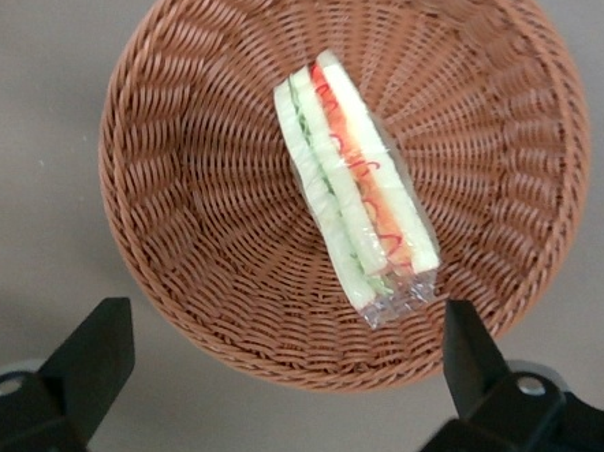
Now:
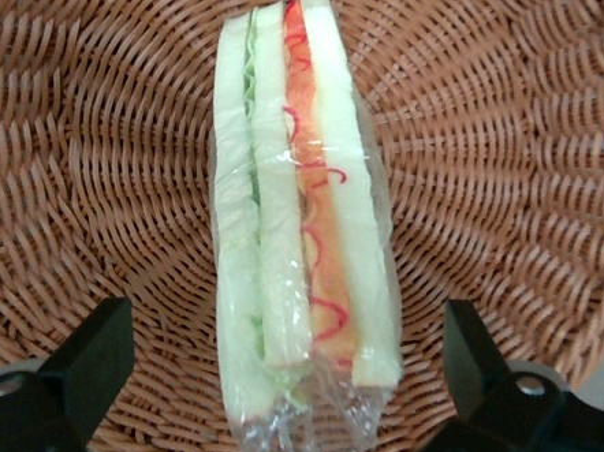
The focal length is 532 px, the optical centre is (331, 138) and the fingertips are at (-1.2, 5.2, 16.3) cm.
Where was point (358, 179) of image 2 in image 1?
[386, 164]
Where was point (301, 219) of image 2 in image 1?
[361, 195]
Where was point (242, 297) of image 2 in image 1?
[342, 245]
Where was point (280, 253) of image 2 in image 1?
[355, 216]
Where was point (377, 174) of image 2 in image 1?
[397, 157]
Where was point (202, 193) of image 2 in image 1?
[288, 201]
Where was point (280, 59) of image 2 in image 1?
[318, 104]
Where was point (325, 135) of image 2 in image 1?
[360, 144]
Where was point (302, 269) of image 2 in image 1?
[369, 222]
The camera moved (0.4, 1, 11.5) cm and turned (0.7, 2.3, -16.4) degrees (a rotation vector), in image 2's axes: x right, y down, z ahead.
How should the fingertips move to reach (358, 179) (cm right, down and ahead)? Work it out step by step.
Match in image 1: (386, 164)
Lens distortion: small
Corrected for the turn = (386, 164) rotated by (-0.7, -2.3, 16.4) degrees = (354, 182)
Parallax in x = 354 − 358 = -4 px, too small to triangulate
Depth ≈ 16.0 cm
Right of the camera = (x − centre x) × depth ÷ focal length = (358 − 331) × 16.0 ÷ 532 = 0.8 cm
Down from the camera = (y − centre y) × depth ÷ focal length = (179 − 138) × 16.0 ÷ 532 = 1.2 cm
Offset = (right, down, depth) − fingertips = (0.8, 1.2, 16.0) − (-1.2, 5.2, 16.3) = (2.0, -4.0, -0.3) cm
Would the fingertips close on that exact spot? no
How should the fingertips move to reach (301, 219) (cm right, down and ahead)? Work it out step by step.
Match in image 1: (361, 195)
Lens distortion: small
Corrected for the turn = (361, 195) rotated by (-0.7, -2.3, 16.4) degrees = (322, 205)
Parallax in x = 322 − 301 = 21 px
Pixels from centre = 322 − 331 = -9 px
Depth = (focal length × move right − pixels from centre × move ahead) ÷ parallax = (532 × 0.4 − (-9) × 11.5) ÷ 21 = (212.8 − (-103.5)) ÷ 21 = 316.3 ÷ 21 = 15.1 cm
Right of the camera = (x − centre x) × depth ÷ focal length = (301 − 331) × 15.1 ÷ 532 = -0.9 cm
Down from the camera = (y − centre y) × depth ÷ focal length = (219 − 138) × 15.1 ÷ 532 = 2.3 cm
Offset = (right, down, depth) − fingertips = (-0.9, 2.3, 15.1) − (-1.2, 5.2, 16.3) = (0.3, -2.9, -1.2) cm
Would the fingertips close on that exact spot? no
